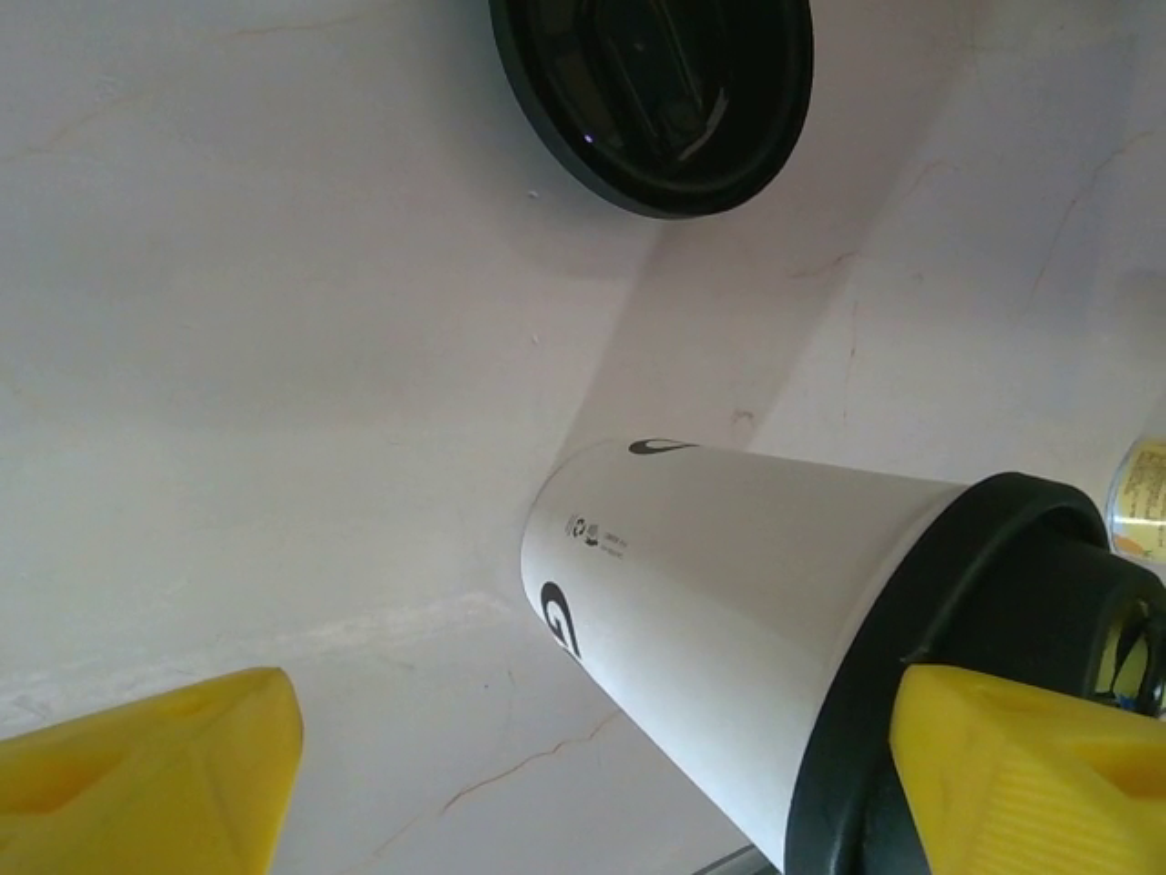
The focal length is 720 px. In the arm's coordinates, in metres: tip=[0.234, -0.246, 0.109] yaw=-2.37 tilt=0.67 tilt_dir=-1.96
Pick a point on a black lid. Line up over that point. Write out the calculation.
Black lid: at (669, 101)
Going straight down, the gripper lands at: (361, 525)
Error right in the image ≈ 0.083 m
Error up in the image ≈ 0.101 m
Image right, in the arm's axes = (cos(yaw), sin(yaw)) = (cos(-2.37), sin(-2.37)) = (-0.717, -0.697)
Image up, in the arm's axes = (-sin(yaw), cos(yaw)) = (0.697, -0.717)
Move = error right × image right + error up × image up = 0.083 × (-0.717, -0.697) + 0.101 × (0.697, -0.717) = (0.011, -0.130) m
Target = tip + move = (0.234, -0.246) + (0.011, -0.130) = (0.245, -0.376) m
Length of the move = √(0.011² + (-0.130)²) = 0.130 m
Lined up before the move (within 0.02 m)? 0.130 ≥ 0.02, so no
